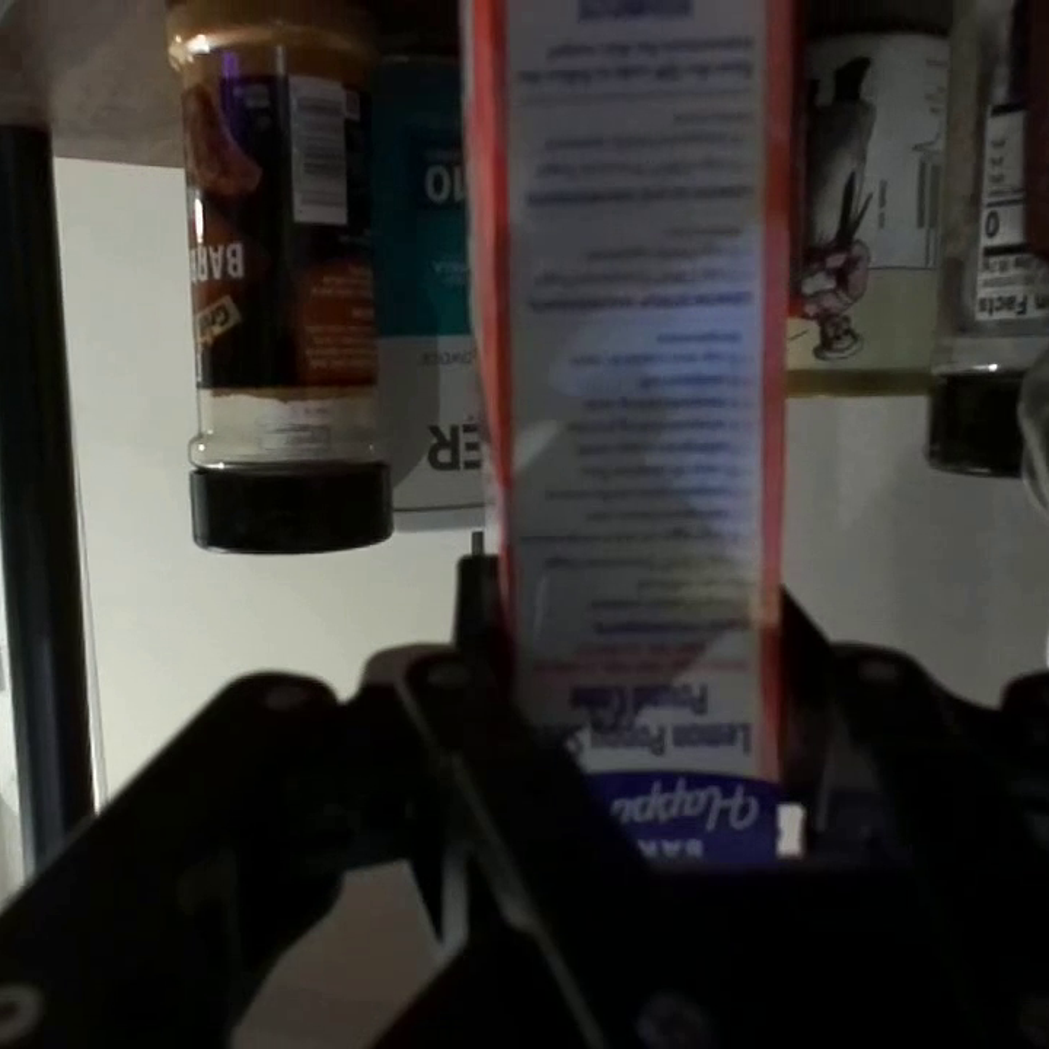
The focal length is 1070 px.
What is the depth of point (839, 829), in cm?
12.8
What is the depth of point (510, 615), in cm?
14.1
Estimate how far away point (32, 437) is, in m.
0.41
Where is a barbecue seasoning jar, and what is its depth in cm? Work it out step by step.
Position in the image: (271, 56)
Opposite edges: (189, 278), (370, 272)
Apparent size = sqrt((370 - 189)^2 + (278 - 272)^2) = 181 px
True size ≈ 4.7 cm
Depth = focal length * true size / apparent size = 1070 * 4.7 / 181 = 27.8 cm
